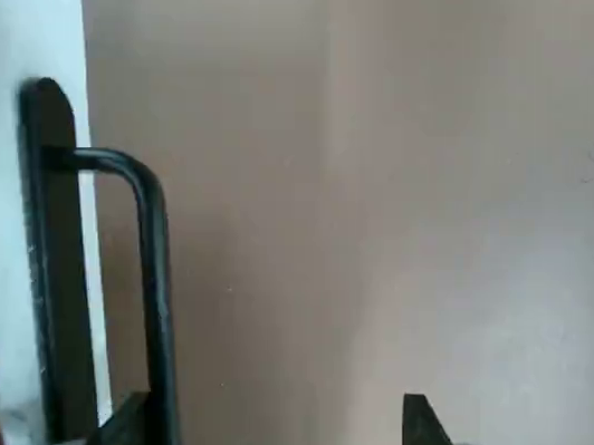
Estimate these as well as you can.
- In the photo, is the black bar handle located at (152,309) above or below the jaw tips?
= above
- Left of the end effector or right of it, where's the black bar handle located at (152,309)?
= left
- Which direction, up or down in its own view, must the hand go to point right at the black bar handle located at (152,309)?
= up
